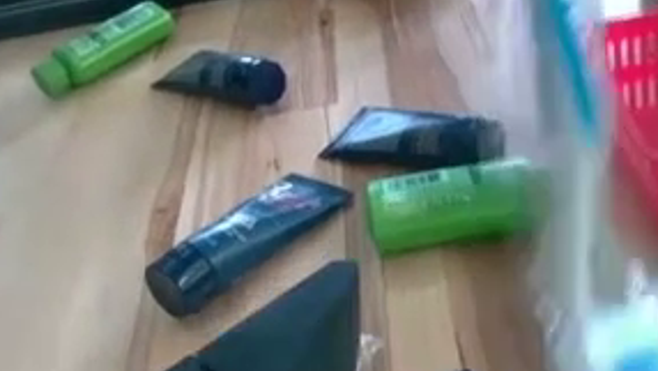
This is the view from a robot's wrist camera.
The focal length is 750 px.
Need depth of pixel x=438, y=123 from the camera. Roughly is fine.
38 cm, roughly.
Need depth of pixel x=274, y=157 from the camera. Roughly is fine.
43 cm, roughly.
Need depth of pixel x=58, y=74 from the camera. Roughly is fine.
52 cm, roughly.
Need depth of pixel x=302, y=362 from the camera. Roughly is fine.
8 cm, roughly.
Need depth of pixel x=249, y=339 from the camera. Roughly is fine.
8 cm, roughly.
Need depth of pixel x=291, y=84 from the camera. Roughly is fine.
48 cm, roughly.
